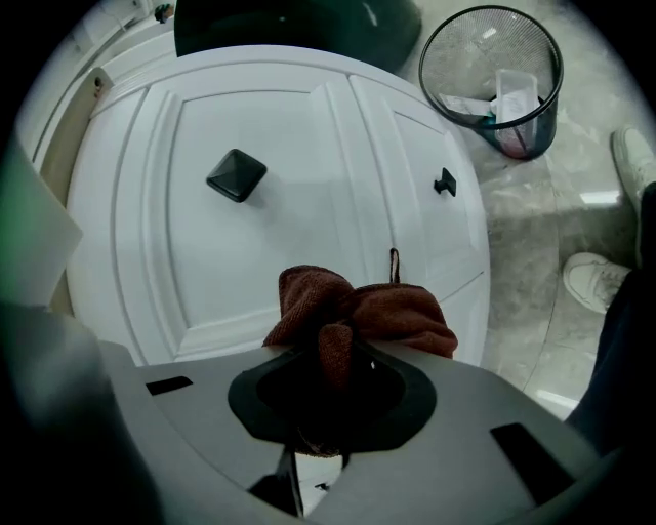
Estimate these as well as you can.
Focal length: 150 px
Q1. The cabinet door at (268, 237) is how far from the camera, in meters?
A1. 0.100m

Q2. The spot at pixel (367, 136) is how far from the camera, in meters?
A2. 0.121m

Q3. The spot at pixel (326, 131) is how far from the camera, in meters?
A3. 0.110m

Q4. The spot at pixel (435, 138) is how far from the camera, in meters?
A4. 0.167m

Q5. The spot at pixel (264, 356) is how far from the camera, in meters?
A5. 0.069m

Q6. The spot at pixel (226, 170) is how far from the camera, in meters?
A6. 0.074m

